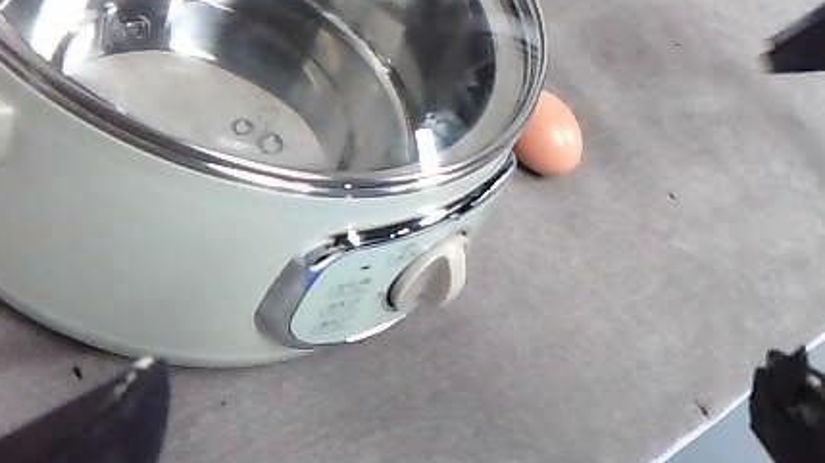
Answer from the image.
How far does the hand have to reach forward to get level with the pot at column 202, row 100? Use m.
Answer: about 0.317 meters
Gripper needs to go left or right to reach the lid at column 377, row 33?
Answer: left
Is the pot at column 202, row 100 leftward or rightward of the gripper?
Answer: left
